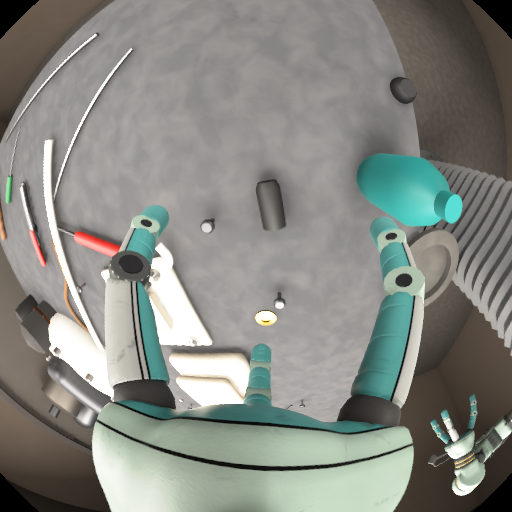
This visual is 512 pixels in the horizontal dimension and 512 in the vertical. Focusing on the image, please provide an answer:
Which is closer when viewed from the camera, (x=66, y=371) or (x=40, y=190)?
(x=40, y=190)

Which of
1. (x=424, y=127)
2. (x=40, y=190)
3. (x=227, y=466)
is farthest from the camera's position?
(x=424, y=127)

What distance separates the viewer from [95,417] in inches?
45.76

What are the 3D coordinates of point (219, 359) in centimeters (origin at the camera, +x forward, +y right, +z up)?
(47.3, -9.5, -26.9)

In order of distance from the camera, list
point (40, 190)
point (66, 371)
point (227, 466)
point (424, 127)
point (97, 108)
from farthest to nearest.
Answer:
point (424, 127) > point (66, 371) > point (40, 190) > point (97, 108) > point (227, 466)

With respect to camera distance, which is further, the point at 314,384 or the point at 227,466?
the point at 314,384

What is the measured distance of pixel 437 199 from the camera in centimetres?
12.9

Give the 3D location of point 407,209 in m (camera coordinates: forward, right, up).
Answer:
(0.164, 0.157, 0.048)

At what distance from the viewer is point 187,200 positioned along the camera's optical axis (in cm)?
31.3

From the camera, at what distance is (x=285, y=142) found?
0.260 metres

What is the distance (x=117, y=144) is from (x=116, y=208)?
126 mm

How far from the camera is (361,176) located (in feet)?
0.806

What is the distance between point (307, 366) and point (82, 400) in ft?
3.384

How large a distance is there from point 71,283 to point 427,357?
351.0 centimetres

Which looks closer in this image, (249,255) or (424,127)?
(249,255)

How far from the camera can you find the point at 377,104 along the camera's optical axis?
0.687ft

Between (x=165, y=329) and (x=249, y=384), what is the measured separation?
0.363 meters

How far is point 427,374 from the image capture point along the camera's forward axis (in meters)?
2.013

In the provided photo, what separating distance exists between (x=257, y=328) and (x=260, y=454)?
0.450 m

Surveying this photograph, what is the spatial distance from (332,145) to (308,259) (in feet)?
0.642

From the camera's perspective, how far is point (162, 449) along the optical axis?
18 millimetres

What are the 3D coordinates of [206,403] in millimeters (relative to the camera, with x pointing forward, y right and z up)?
(558, -172, -513)

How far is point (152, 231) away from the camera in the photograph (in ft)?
0.305
